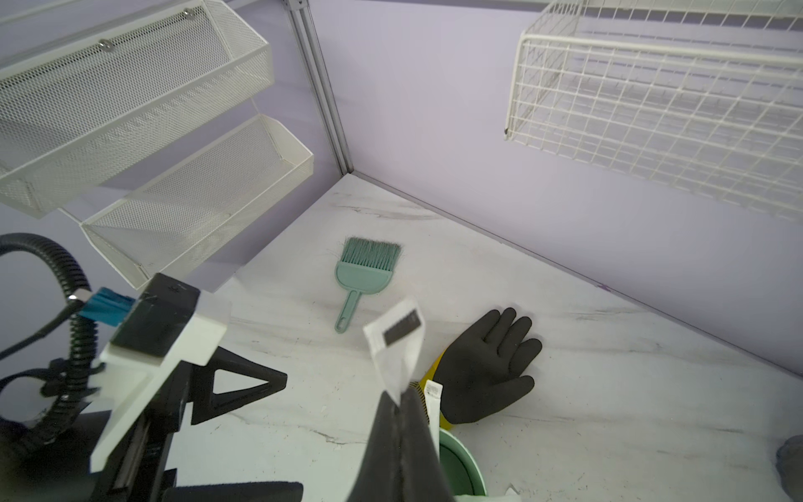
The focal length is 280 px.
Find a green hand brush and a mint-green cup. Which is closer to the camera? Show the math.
Green hand brush: at (364, 272), depth ≈ 55.9 cm
Mint-green cup: at (466, 473), depth ≈ 26.0 cm
Comparison: 26.0 < 55.9
Closer: mint-green cup
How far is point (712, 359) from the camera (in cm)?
40.2
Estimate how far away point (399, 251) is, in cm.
58.5
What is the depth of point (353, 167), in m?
0.788
